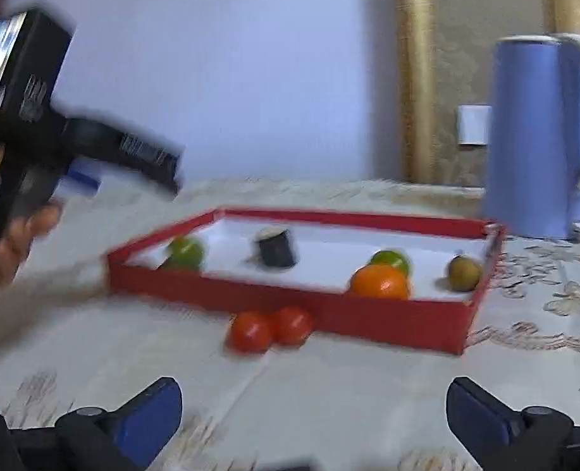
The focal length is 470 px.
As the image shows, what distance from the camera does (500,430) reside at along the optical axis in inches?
3.39

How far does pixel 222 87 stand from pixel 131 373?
1023 mm

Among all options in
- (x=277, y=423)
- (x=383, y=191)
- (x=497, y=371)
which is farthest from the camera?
(x=383, y=191)

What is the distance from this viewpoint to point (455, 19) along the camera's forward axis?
0.932 meters

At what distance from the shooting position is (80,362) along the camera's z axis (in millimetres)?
282

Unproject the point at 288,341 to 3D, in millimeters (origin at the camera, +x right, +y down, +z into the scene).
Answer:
(-1, 64, 281)

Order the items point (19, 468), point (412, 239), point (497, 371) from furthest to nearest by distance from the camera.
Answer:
point (412, 239)
point (497, 371)
point (19, 468)

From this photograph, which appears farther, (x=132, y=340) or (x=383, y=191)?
(x=383, y=191)

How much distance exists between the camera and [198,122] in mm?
1211

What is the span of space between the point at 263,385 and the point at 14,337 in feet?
0.700

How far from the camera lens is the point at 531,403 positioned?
0.205 meters

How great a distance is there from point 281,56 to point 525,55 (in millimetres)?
774

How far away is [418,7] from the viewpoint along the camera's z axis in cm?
92.8

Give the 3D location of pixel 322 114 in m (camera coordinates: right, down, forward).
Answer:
(0.079, -0.298, 1.140)

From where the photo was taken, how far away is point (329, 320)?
11.58 inches

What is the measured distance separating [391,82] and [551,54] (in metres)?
0.679

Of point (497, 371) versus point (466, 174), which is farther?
point (466, 174)

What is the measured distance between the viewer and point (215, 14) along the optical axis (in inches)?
44.48

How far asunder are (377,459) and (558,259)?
31.2cm

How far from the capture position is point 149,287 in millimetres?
373

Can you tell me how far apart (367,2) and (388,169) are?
0.421 m

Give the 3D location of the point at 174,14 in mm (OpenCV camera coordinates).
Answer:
(-313, -596, 1151)

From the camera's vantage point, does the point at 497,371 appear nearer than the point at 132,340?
Yes
